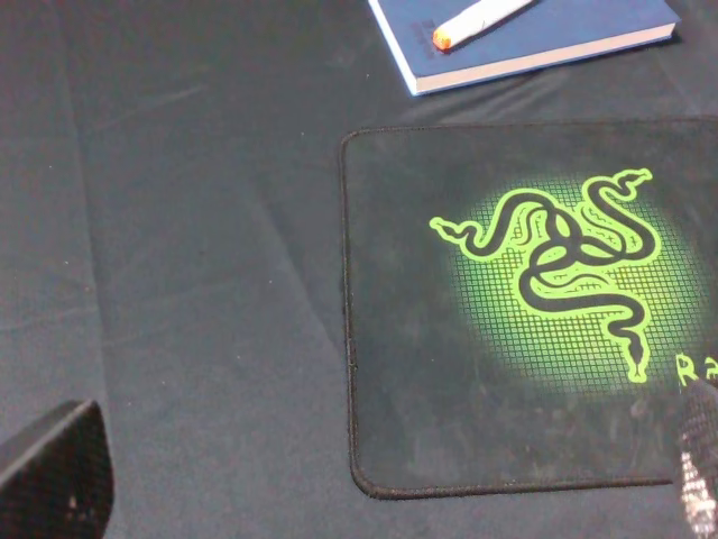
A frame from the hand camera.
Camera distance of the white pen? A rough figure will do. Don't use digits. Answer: four hundred eighty-five millimetres
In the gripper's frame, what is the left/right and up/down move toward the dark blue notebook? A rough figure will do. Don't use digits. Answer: right one hundred thirty-seven millimetres, then up forty-one millimetres
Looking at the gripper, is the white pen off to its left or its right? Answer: right
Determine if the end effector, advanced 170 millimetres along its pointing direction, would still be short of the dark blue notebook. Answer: yes
